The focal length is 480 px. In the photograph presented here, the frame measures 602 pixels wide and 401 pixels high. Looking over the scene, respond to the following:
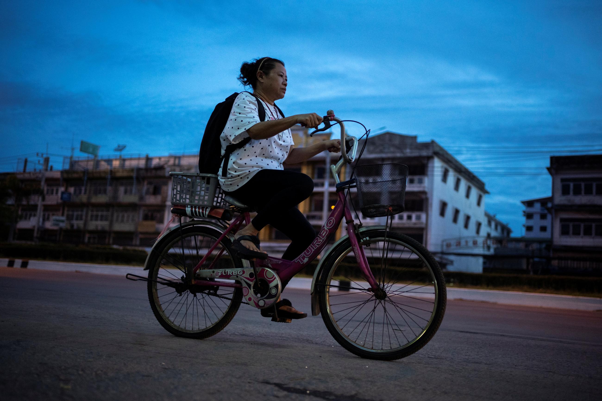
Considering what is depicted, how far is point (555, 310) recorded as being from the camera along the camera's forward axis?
10.2 m

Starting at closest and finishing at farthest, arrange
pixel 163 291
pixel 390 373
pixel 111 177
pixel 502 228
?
pixel 390 373, pixel 163 291, pixel 111 177, pixel 502 228

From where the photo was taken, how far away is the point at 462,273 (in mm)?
15859

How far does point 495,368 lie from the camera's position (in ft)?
9.09

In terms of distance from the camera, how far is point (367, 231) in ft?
9.62

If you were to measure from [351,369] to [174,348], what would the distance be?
998 millimetres

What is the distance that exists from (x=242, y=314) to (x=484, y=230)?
44.2 meters

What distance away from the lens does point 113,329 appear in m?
3.26

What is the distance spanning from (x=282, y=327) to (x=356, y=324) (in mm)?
853

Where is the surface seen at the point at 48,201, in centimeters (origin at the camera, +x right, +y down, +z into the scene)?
(-2737, 8, 5197)

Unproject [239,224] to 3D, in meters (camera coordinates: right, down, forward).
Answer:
(-0.42, 0.17, 3.29)

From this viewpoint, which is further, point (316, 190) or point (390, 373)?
point (316, 190)

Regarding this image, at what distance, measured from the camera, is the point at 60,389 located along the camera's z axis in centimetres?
169

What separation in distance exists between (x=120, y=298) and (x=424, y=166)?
101 feet

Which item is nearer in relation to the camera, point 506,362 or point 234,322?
point 506,362

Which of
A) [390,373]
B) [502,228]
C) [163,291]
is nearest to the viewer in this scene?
[390,373]

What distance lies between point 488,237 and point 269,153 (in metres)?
35.5

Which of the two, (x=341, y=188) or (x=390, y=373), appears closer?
(x=390, y=373)

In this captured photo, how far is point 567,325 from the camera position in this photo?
6398 mm

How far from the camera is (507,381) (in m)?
2.40

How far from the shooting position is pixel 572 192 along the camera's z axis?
105ft

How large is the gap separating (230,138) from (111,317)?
2.00m

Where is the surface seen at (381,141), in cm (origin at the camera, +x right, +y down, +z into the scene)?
(590, -434, 3519)
